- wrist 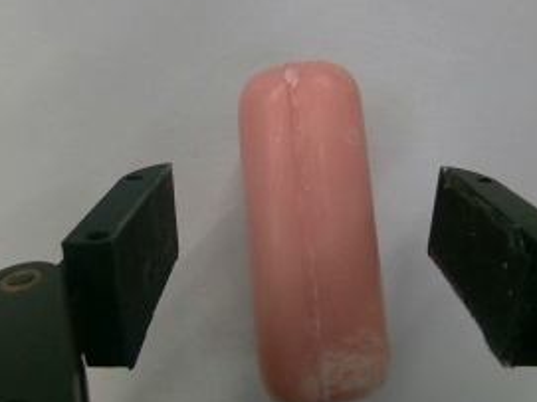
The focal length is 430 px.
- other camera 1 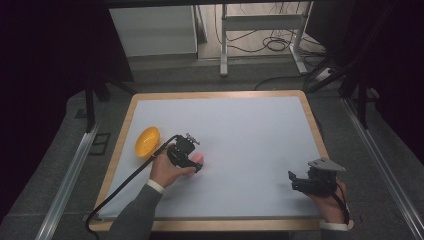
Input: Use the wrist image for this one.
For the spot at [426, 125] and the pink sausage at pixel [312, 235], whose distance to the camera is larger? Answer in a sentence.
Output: The farther one is the spot at [426, 125].
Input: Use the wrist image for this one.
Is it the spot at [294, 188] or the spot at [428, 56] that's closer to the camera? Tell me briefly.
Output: The spot at [294, 188], by the look of it.
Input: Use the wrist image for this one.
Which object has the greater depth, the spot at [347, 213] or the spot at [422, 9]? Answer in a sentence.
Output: The spot at [422, 9] is deeper.
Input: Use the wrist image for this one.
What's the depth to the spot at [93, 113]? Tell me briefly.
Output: 6 inches, roughly.
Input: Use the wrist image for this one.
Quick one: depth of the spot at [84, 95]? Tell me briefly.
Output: Close to 6 inches.
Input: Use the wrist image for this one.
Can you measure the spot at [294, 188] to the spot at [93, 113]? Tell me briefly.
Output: ~4 inches
